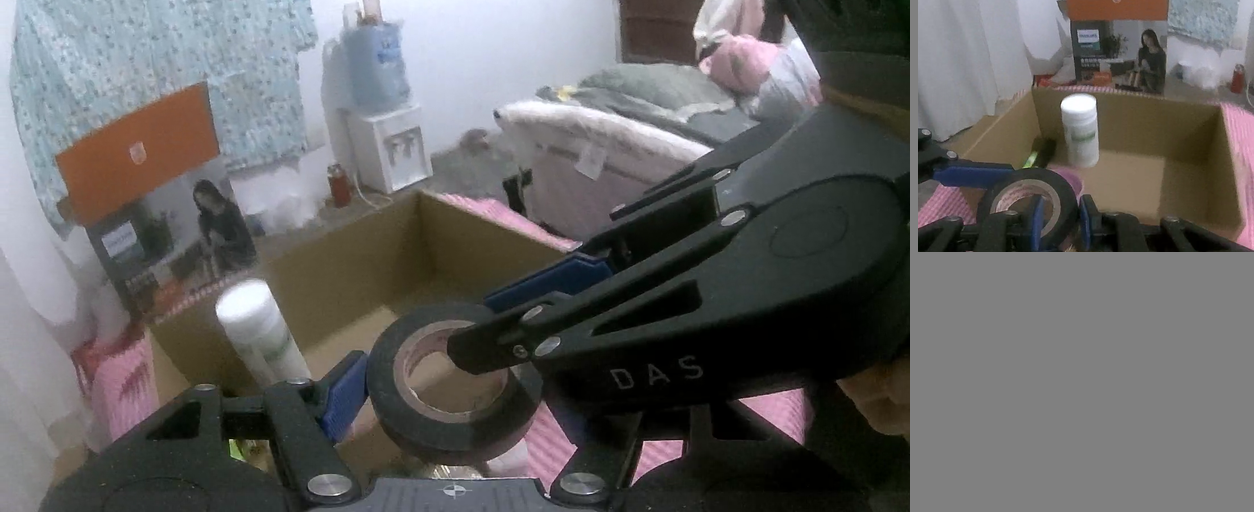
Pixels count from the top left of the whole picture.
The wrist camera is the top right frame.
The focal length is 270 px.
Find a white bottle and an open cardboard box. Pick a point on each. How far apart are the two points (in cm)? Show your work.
White bottle: pixel (1080, 130), depth ≈ 37.6 cm
Open cardboard box: pixel (1201, 179), depth ≈ 36.0 cm
Difference across the image ≈ 19.6 cm
Depth difference = 37.6 - 36.0 = 1.6 cm
Straight-line distance = √(difference across the image² + depth difference²) = √(19.6² + 1.6²) = 19.7 cm
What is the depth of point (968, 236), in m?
0.088
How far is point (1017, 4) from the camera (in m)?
1.287
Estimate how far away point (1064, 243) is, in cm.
13.1
